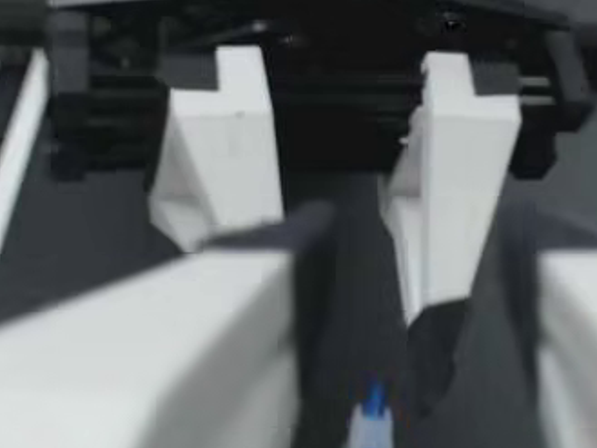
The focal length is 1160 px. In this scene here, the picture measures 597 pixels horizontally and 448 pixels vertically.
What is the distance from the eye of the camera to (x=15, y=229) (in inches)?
19.00

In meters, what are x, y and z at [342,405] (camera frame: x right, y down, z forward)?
(0.016, 0.066, 0.425)

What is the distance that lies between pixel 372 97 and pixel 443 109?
0.033 metres

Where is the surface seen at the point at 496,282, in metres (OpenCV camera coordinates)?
(0.081, 0.024, 0.468)

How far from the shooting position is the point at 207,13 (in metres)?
0.253

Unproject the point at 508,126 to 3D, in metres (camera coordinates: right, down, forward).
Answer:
(0.044, -0.021, 0.239)

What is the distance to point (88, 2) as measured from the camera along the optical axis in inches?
9.67

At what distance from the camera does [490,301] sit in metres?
0.462

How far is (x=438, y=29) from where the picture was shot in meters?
0.265

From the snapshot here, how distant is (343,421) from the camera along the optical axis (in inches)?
16.55

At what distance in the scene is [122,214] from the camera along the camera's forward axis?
491 mm

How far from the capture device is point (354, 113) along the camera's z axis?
264 millimetres

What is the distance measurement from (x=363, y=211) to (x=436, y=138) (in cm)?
25.9

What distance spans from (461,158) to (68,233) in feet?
0.910

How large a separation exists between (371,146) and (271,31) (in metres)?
0.037

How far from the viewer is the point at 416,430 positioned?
41.8 centimetres
